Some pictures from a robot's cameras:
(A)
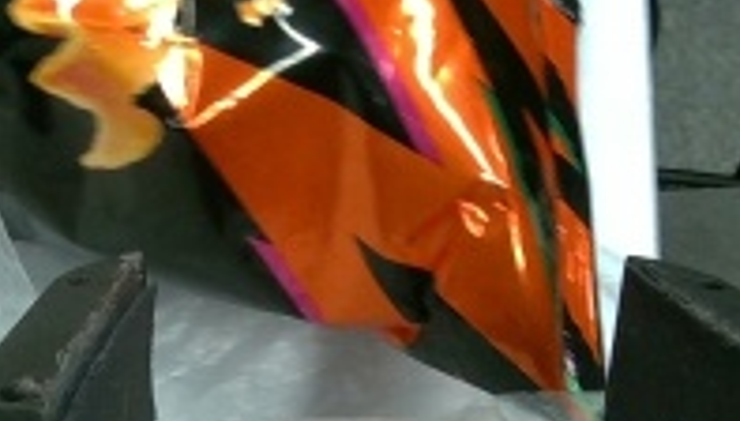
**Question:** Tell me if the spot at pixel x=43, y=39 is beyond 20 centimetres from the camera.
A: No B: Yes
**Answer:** A

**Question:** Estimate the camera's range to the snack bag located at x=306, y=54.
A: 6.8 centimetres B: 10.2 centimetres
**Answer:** B

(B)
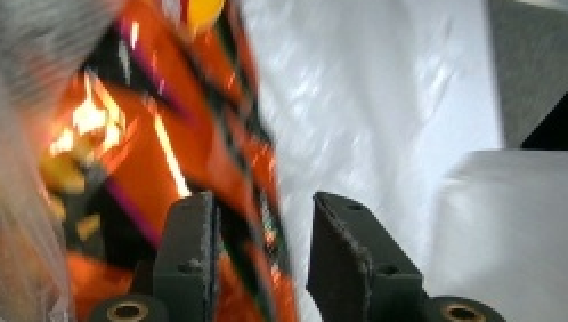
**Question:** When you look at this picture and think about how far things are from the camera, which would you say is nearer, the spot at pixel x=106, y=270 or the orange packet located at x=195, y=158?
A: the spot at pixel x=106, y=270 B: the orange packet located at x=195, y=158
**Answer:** A

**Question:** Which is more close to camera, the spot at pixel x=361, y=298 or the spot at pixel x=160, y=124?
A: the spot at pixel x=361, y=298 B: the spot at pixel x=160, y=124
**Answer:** A

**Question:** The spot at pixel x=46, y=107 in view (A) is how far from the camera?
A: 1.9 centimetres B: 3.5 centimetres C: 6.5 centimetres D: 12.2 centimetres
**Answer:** D

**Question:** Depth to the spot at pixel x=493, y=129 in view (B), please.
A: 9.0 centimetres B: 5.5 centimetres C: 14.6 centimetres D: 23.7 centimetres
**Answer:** D

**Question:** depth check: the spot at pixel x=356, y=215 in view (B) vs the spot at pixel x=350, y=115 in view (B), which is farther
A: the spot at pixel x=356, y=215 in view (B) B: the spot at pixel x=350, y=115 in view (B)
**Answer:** B

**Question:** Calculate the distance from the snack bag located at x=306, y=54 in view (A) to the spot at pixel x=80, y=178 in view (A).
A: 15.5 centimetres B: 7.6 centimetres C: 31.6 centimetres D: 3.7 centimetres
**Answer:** D

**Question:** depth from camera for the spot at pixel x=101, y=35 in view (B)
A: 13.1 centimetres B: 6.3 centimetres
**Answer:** A

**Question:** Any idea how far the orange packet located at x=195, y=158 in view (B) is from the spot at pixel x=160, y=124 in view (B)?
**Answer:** 1.3 centimetres.

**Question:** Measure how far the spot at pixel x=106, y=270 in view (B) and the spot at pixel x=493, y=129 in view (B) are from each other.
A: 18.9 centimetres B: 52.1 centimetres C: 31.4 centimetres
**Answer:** A

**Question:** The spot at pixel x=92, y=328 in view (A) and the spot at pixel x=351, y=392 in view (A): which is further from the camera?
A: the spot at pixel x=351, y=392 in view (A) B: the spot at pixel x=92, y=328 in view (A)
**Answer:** A

